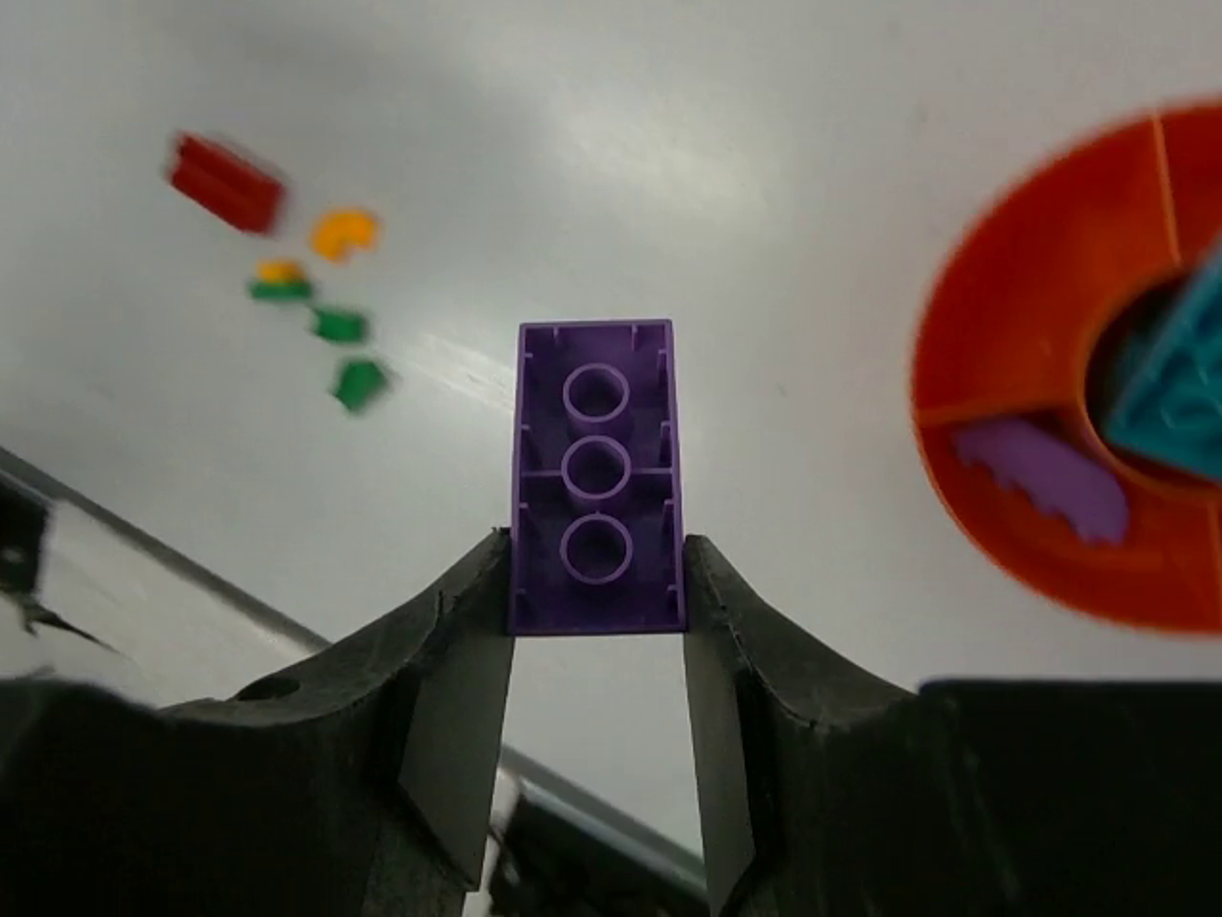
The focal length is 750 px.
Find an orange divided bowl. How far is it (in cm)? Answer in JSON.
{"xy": [1117, 218], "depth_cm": 22.3}
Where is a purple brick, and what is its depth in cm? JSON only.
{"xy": [596, 447], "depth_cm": 14.6}
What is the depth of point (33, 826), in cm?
3.3
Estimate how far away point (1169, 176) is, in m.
0.208
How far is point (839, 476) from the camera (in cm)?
33.8
